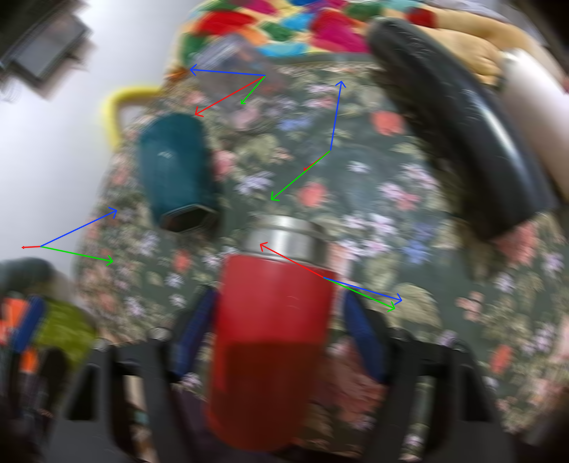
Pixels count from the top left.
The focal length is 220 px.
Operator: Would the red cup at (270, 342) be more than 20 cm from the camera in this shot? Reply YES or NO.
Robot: NO
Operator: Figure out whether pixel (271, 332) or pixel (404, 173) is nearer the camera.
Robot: pixel (271, 332)
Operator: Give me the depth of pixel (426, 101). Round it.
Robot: 10 cm
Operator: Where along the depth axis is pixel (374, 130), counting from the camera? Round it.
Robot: 14 cm
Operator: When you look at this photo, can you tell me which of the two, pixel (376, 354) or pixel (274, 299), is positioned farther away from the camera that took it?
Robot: pixel (274, 299)
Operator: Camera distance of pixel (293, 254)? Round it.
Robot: 10 cm
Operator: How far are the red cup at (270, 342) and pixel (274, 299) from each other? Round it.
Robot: 2 cm
